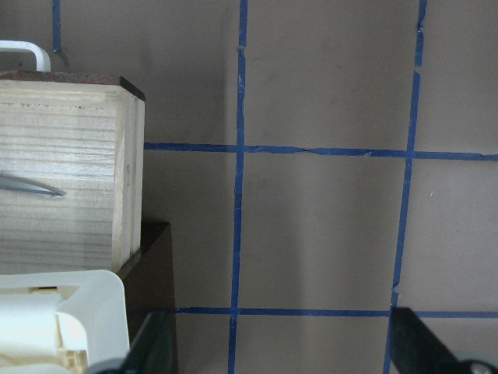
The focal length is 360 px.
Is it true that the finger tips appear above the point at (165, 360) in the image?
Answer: yes
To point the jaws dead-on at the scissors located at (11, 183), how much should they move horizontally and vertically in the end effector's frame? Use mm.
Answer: left: 266, then up: 37
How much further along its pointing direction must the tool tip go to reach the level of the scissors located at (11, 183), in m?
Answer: 0.227
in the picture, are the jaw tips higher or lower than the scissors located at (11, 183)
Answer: lower
